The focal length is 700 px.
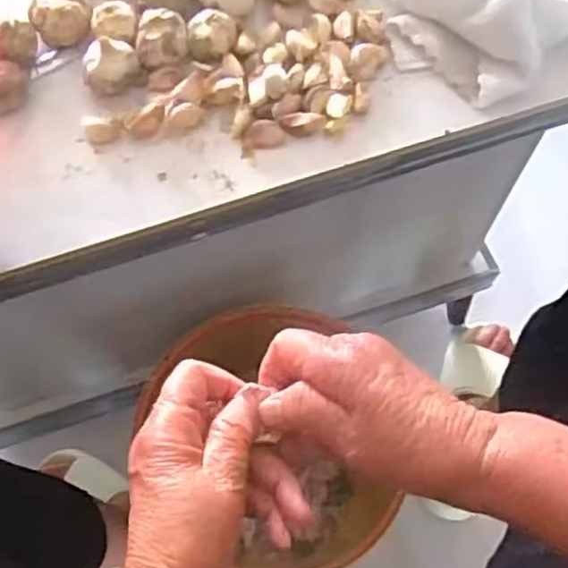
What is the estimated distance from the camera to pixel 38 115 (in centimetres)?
50.2

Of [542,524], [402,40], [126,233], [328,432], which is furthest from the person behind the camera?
[402,40]

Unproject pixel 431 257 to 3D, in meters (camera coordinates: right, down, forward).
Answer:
(0.161, -0.029, 0.780)

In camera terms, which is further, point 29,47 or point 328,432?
point 29,47

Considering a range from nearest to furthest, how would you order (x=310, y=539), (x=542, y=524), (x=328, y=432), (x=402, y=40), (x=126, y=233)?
(x=542, y=524) < (x=328, y=432) < (x=126, y=233) < (x=402, y=40) < (x=310, y=539)

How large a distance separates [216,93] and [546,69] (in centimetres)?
22.6

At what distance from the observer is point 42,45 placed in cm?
51.7

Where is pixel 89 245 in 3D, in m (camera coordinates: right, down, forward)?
(-0.131, -0.026, 0.466)

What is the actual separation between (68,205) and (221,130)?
11.9cm

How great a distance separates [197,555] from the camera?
29.0 centimetres

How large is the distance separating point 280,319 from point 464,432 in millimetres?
395

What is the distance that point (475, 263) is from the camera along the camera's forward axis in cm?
81.8

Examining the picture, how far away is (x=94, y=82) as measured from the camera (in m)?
0.49

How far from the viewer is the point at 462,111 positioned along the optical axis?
1.626 ft

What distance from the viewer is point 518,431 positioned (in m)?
0.32

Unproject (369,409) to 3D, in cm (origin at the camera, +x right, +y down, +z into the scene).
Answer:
(3.8, 5.7, 31.6)

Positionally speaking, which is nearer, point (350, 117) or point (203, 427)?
point (203, 427)

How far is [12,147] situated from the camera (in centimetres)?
49.4

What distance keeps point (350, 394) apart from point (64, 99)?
0.33 m

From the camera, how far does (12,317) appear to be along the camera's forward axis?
77.6cm

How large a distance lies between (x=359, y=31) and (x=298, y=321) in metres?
0.29

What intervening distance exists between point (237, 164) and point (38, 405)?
460mm

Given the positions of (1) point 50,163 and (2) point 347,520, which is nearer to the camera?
(1) point 50,163
